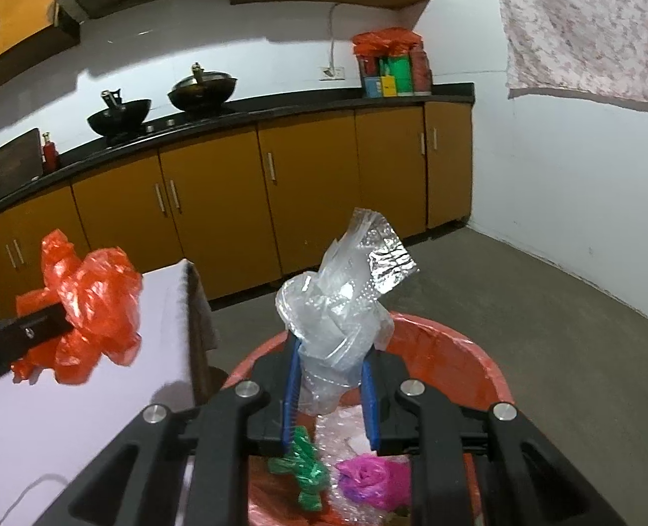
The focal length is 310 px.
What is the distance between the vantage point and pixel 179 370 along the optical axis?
0.933 feet

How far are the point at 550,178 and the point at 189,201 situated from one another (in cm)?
153.4

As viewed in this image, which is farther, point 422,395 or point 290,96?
point 290,96

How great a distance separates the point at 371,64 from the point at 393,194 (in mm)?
831

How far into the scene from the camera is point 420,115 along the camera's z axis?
1.264 m

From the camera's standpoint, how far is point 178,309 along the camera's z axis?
15.17 inches

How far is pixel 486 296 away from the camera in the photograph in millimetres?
1105

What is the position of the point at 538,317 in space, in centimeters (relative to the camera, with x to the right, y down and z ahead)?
(80.0, 20.8, 93.2)

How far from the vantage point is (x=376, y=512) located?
0.844 ft

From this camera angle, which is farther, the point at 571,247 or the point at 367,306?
the point at 571,247

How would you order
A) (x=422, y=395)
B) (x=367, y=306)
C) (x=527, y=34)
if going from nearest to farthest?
(x=422, y=395)
(x=367, y=306)
(x=527, y=34)

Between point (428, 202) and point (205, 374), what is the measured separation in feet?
4.599

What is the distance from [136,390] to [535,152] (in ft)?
5.228

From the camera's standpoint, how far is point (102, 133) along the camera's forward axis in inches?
38.62

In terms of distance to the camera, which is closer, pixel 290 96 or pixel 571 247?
pixel 571 247

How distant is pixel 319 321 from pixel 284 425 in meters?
0.045

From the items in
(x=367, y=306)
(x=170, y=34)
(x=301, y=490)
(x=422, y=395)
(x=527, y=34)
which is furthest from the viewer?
(x=170, y=34)

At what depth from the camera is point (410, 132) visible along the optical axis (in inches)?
50.33

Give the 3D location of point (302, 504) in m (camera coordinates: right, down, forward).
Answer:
(-0.026, 0.285, 0.278)

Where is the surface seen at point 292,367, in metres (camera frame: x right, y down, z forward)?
(-0.010, 0.033, 0.094)

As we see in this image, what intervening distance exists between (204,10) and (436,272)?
5.976 feet

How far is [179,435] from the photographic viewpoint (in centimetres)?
6.7

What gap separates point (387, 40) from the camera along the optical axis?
1.350 metres
